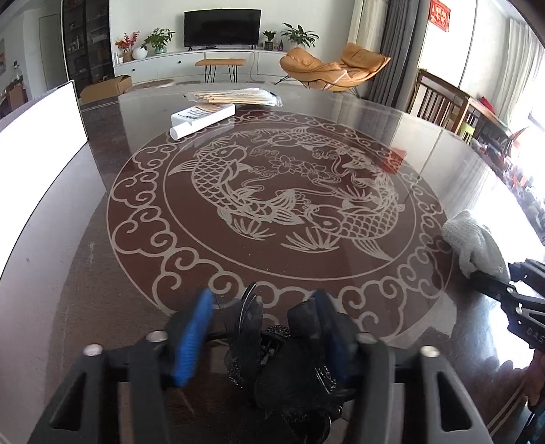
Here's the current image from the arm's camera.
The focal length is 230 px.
Camera-to-white rolled paper seen at (202, 120) range? Measure in mm. Number only. 239
please estimate depth for the black hair bow seen at (284, 366)
Measure in mm. Number only. 88
how far is the white rolled paper seen at (202, 120) from the surface at (279, 286) in real life
Measure in mm. Number only. 209
